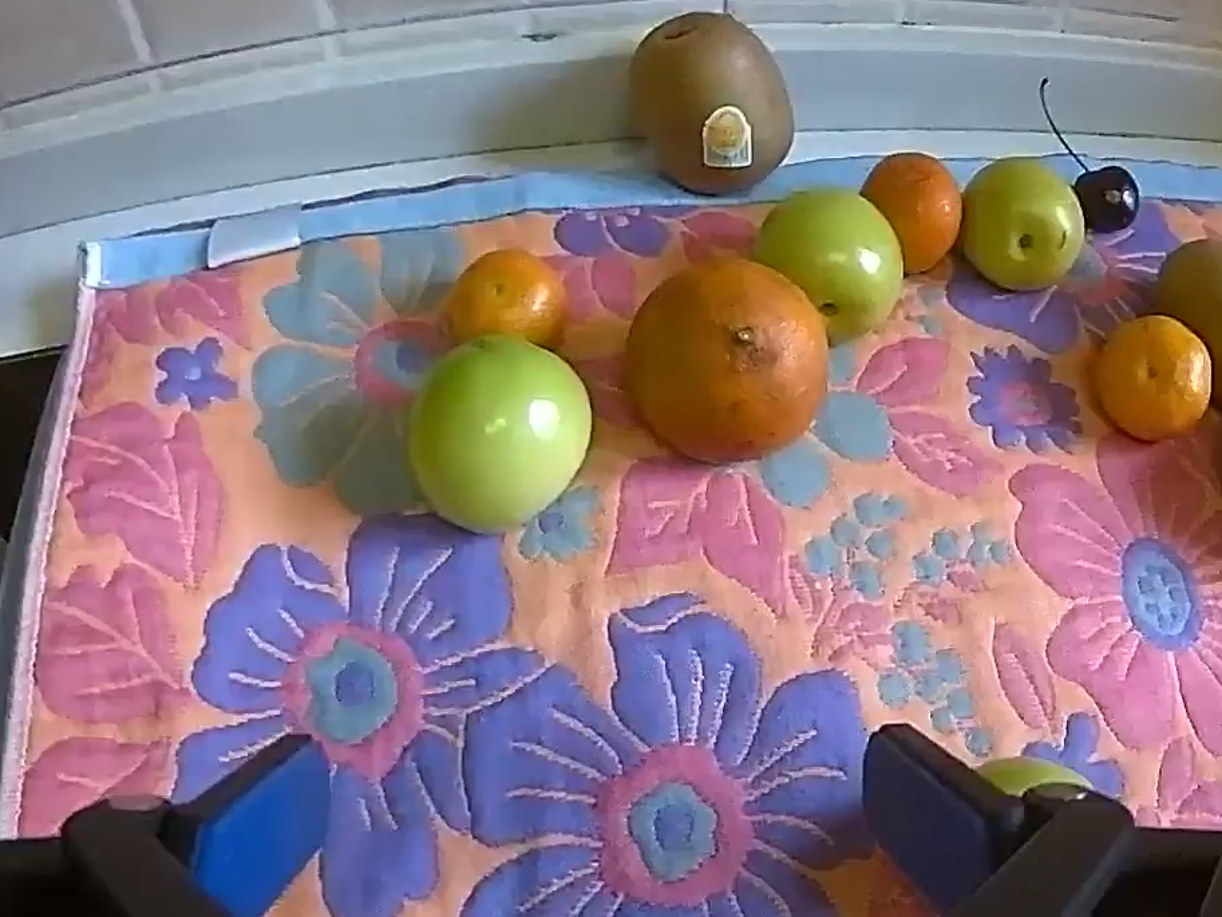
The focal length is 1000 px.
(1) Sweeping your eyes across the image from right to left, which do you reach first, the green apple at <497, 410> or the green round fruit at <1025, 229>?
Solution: the green round fruit
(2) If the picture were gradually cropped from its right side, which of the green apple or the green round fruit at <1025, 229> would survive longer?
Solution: the green apple
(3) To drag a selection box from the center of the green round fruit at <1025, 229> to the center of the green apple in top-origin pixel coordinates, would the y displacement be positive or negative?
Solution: positive
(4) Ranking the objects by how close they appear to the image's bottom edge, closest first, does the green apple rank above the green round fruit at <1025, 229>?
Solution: yes
